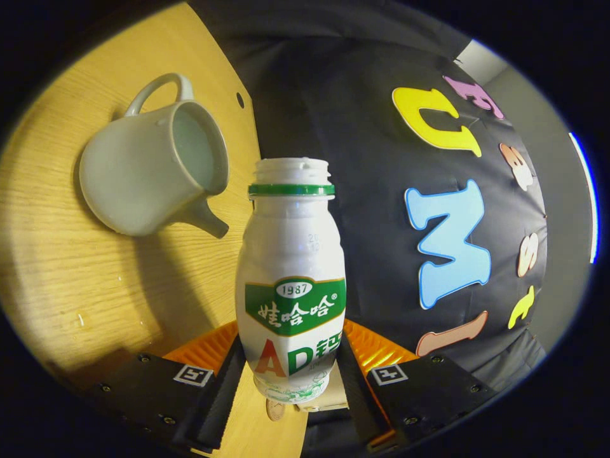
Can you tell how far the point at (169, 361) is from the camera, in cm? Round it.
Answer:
6 cm.
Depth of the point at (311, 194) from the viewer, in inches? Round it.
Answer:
3 in.
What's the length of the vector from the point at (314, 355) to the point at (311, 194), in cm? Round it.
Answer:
9 cm.
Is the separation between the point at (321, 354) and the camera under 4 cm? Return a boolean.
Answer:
False
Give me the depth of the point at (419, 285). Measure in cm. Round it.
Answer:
46 cm.
